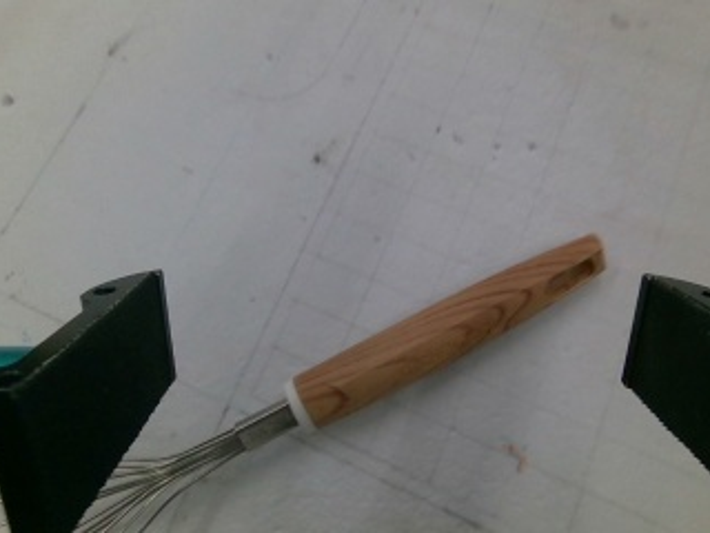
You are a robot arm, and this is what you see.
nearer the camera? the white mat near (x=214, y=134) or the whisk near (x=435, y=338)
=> the whisk
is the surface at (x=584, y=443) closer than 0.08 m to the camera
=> no
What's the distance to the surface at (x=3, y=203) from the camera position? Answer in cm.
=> approximately 20.5 cm
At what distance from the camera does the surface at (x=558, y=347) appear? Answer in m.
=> approximately 0.174 m
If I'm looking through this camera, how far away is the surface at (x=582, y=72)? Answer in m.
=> approximately 0.207 m
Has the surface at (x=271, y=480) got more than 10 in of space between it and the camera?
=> no
